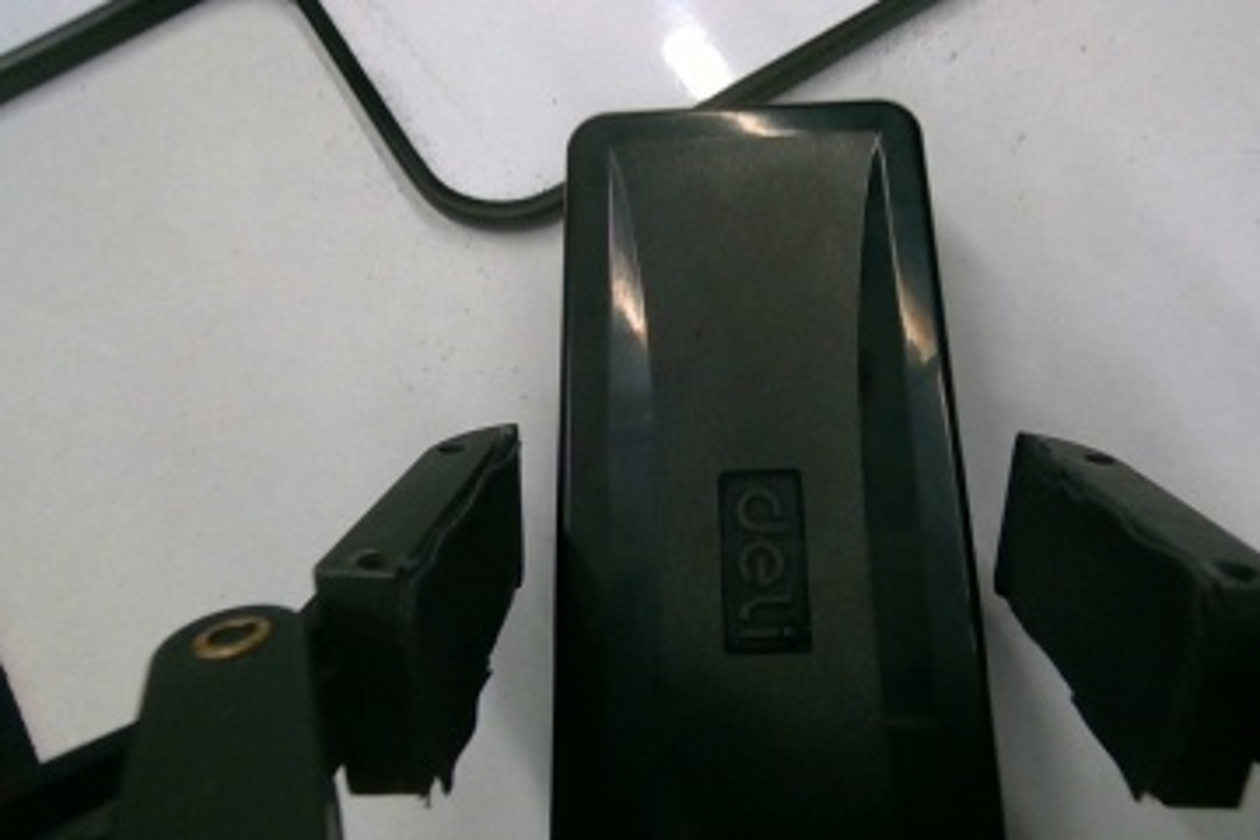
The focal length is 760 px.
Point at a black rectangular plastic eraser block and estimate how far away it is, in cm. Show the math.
Position in the image: (775, 708)
Endpoints: (561, 472), (957, 472)
Size in pixels = 957 - 561 = 396 px
True size ≈ 4.7 cm
Distance = focal length × true size / size in pixels = 760 × 4.7 / 396 = 9.0 cm
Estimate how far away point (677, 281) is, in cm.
9.8
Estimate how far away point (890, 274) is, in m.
0.10
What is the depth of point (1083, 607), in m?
0.07
